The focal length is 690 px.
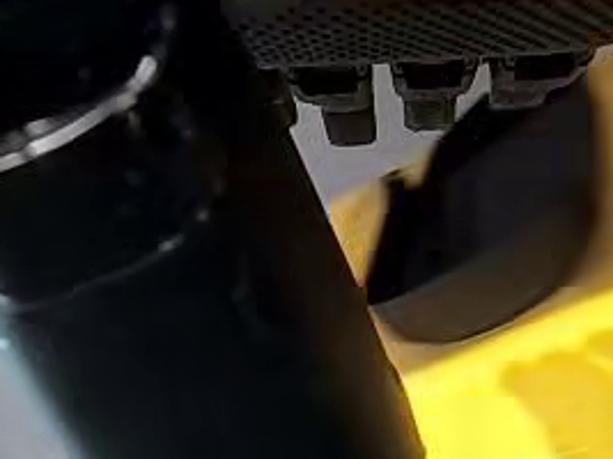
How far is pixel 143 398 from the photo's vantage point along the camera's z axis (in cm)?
6.8

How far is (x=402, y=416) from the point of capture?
0.083 meters

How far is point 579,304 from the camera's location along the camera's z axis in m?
0.283

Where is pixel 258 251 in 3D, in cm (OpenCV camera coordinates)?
(-0.5, 0.2, 6.6)

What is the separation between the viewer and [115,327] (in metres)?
0.065

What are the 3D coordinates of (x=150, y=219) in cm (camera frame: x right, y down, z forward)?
(-1.3, -0.1, 6.1)

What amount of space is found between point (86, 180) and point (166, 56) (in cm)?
1.2

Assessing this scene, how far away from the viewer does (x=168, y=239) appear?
6.2 centimetres

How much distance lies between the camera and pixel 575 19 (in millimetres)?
72

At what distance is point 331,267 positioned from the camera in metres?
0.074

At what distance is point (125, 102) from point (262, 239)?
1.7 centimetres

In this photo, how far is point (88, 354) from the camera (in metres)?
0.065

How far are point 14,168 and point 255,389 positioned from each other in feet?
0.097

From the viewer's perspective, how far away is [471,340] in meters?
0.319

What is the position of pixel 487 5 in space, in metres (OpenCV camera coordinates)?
(0.018, -0.022, 0.070)
